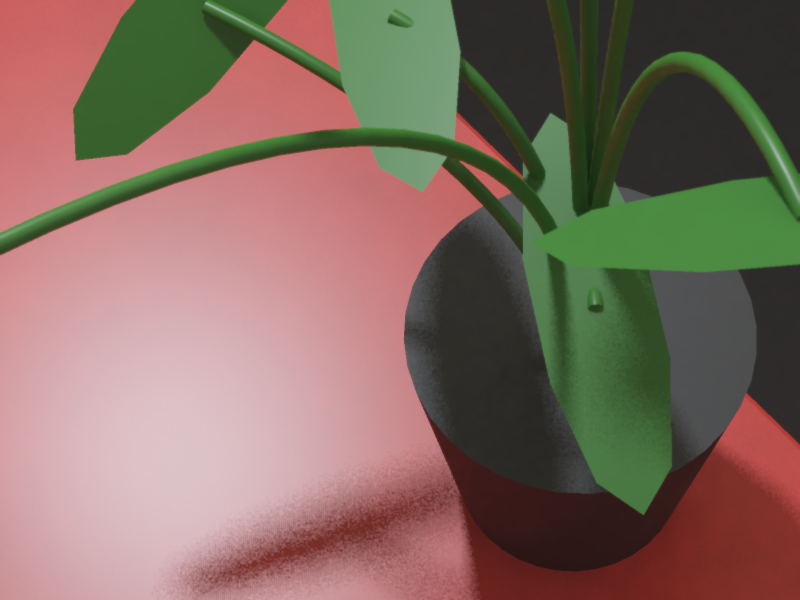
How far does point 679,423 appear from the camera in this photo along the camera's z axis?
711 mm

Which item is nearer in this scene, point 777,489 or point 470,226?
point 470,226

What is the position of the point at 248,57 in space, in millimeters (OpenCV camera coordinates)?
(-49, -78, 871)

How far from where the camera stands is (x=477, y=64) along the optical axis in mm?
1924

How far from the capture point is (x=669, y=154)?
6.183 feet

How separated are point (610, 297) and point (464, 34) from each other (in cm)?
129.3

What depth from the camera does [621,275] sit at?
65.9 centimetres

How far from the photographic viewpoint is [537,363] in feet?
2.364

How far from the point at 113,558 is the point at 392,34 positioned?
0.695 ft

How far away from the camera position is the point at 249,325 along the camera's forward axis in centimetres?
82.4

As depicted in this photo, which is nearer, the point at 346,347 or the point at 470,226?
the point at 470,226

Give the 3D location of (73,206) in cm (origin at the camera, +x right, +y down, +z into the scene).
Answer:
(-6.2, -1.8, 51.6)

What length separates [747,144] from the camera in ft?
6.191

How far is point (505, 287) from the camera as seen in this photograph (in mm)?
732

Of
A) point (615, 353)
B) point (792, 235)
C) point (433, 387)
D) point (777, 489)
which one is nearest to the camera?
point (792, 235)

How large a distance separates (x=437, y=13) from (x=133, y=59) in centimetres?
8.9

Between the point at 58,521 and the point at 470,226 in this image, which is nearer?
the point at 470,226

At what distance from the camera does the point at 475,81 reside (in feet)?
2.136

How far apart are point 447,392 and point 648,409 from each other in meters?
0.084

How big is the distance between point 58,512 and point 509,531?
5.35 inches

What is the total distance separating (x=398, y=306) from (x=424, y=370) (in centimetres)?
10.7

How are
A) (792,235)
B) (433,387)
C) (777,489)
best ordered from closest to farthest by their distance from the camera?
1. (792,235)
2. (433,387)
3. (777,489)

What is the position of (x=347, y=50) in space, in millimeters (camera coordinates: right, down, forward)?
(-13, -60, 652)
